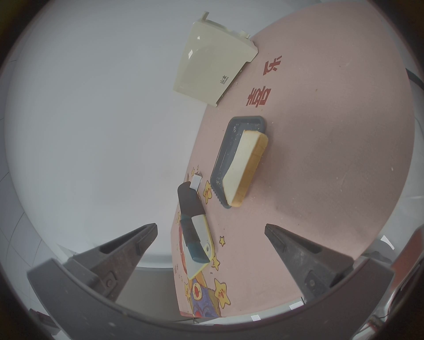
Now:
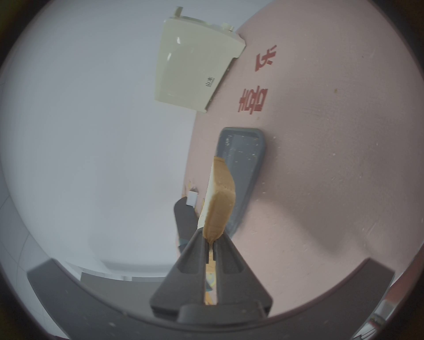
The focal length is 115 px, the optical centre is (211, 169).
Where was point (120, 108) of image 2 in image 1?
[136, 94]
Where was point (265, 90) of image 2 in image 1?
[269, 90]
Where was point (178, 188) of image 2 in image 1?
[181, 175]
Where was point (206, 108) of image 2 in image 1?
[217, 102]
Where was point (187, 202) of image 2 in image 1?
[191, 186]
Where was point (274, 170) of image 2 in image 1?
[271, 146]
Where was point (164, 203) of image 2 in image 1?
[165, 190]
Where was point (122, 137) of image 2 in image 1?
[133, 121]
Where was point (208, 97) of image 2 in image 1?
[220, 93]
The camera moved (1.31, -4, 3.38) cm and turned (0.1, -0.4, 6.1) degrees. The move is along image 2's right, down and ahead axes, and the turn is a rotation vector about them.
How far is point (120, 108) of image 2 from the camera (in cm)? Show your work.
In image 1: (136, 94)
Lens distortion: too large to triangulate
Depth ≈ 35.4 cm
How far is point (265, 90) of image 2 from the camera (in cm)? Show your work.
In image 1: (269, 90)
Lens distortion: too large to triangulate
Depth ≈ 11.8 cm
